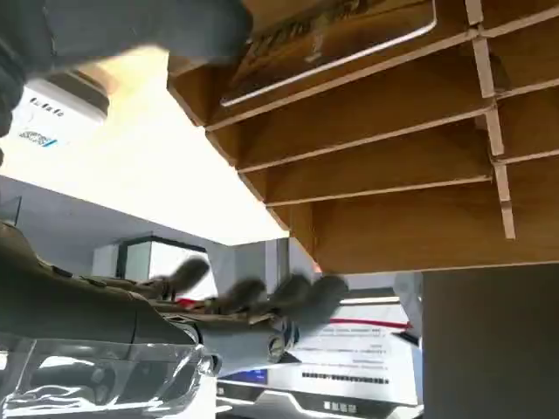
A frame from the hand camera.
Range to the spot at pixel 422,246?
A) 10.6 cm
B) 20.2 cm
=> B)
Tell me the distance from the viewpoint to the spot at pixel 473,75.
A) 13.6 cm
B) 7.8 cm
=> A)
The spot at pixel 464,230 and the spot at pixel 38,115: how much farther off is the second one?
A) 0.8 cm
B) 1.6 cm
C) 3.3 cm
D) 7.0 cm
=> D)
